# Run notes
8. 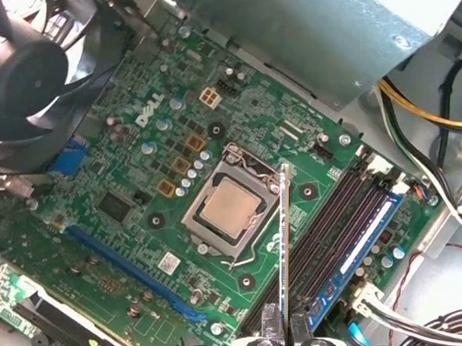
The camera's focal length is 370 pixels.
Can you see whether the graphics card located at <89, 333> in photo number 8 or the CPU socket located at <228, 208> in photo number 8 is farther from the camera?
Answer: The CPU socket.
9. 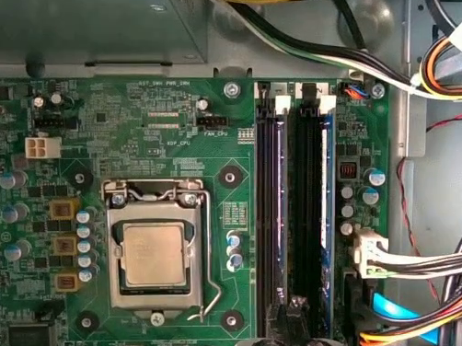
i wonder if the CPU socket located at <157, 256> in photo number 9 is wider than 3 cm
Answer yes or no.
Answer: Yes.
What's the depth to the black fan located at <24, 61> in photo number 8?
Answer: Approx. 14.1 cm.
